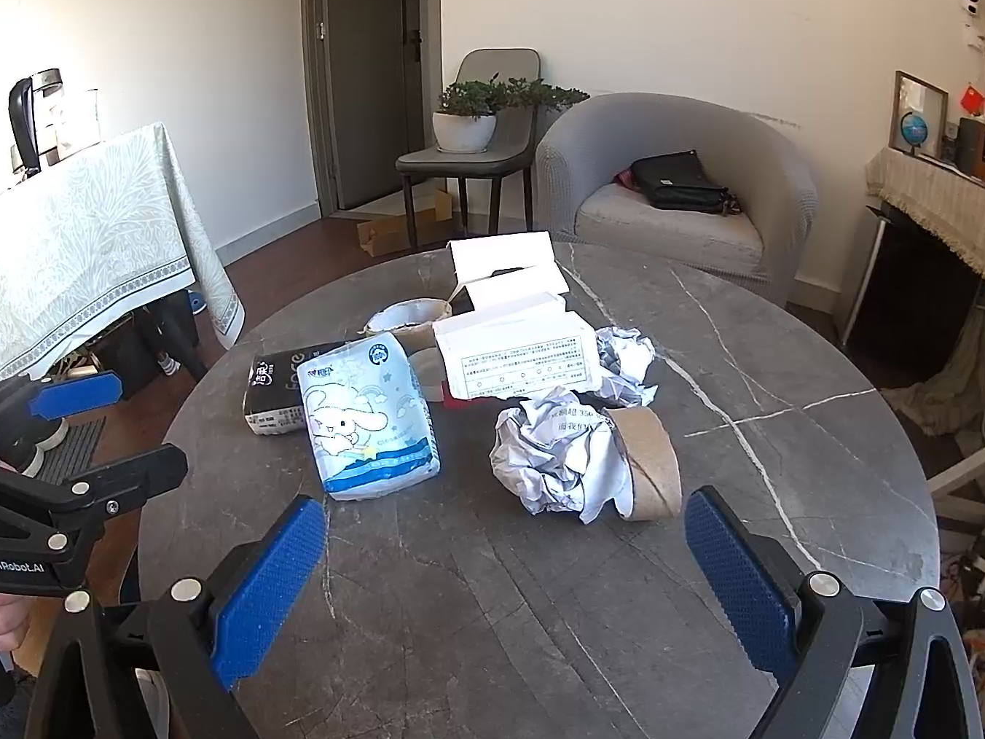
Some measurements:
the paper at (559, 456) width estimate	5.1 centimeters
